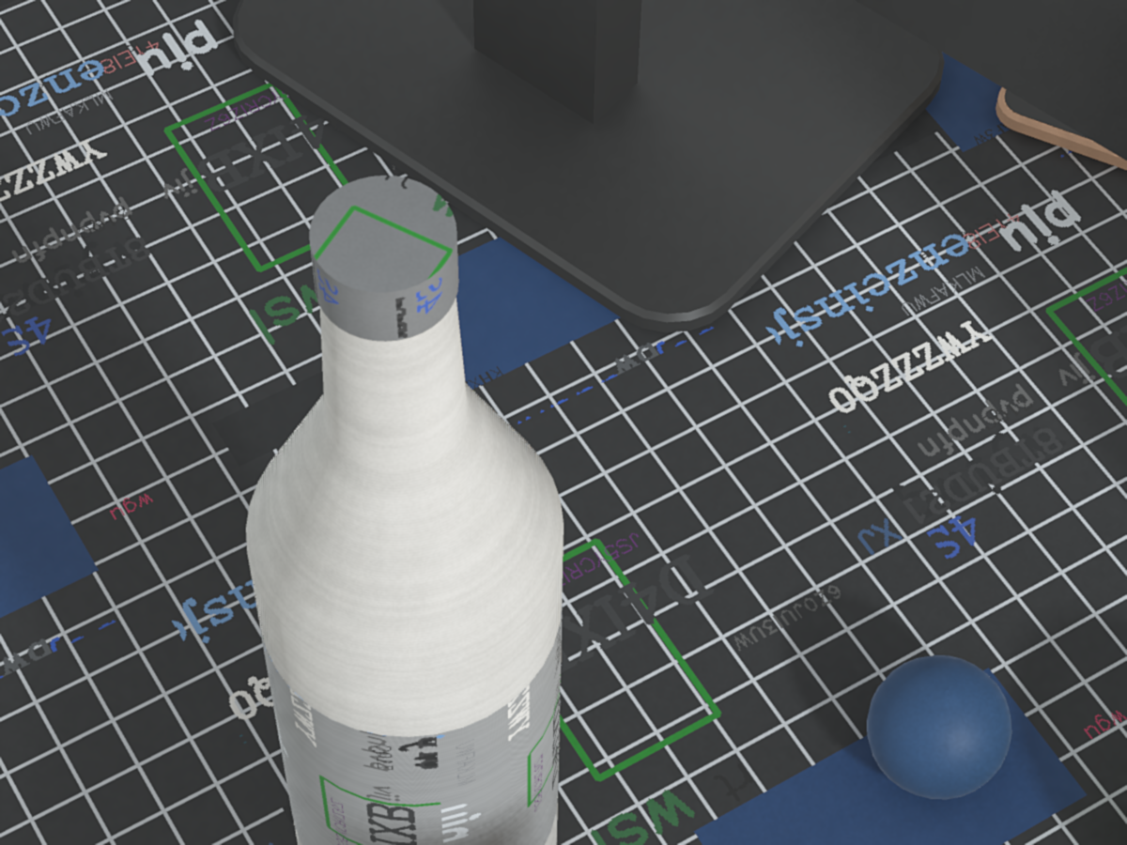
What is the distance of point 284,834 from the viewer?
793 mm

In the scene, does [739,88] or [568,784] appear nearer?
[568,784]

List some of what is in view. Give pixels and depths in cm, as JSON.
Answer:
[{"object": "bottle", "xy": [408, 560], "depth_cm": 59.8}]

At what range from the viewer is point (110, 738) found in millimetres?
809

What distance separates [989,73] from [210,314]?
0.897ft

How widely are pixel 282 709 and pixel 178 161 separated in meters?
0.316

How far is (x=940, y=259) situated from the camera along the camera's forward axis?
2.999ft

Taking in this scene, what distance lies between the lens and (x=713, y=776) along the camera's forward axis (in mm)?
805

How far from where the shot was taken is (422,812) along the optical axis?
68.0 cm

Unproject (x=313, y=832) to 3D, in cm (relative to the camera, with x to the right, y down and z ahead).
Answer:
(-6.8, 11.2, 72.1)

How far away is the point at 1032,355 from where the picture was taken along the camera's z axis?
892 millimetres

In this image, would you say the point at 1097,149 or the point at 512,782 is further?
the point at 1097,149

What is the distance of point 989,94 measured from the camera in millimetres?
955

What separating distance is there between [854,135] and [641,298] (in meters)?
0.104

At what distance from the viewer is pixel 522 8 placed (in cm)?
91.3

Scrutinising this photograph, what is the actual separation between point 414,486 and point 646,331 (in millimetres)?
318

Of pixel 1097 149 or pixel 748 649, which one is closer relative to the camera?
pixel 748 649

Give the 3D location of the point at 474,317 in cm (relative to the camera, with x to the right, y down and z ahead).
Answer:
(-3.0, -3.6, 89.8)
